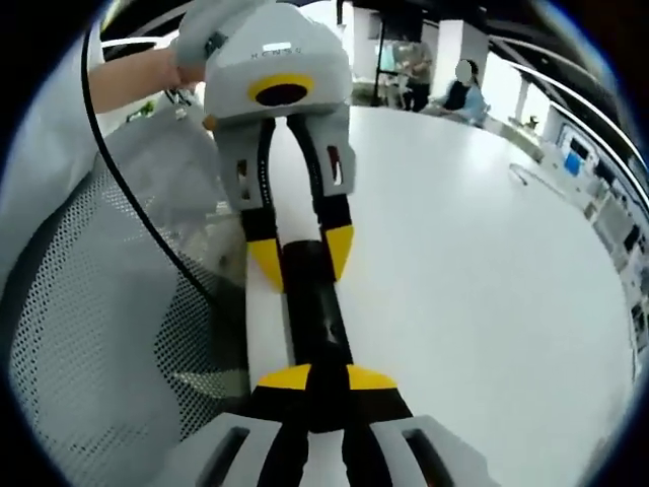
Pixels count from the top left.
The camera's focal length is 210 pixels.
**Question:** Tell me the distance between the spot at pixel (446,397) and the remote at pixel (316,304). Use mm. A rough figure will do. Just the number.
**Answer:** 121

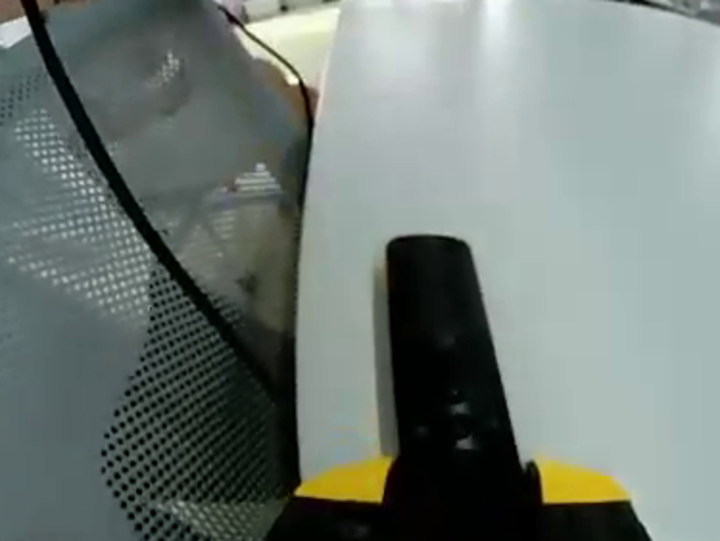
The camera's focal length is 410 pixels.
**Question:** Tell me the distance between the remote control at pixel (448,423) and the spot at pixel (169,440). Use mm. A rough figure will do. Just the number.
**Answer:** 102

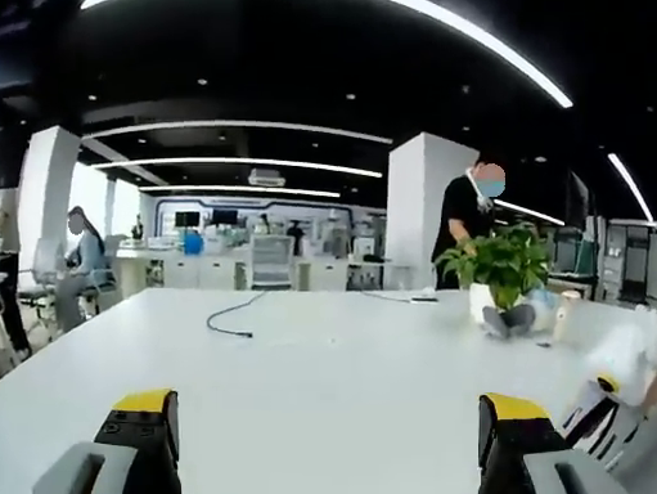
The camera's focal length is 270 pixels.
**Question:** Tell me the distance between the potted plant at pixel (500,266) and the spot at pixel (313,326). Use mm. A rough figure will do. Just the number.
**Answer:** 563

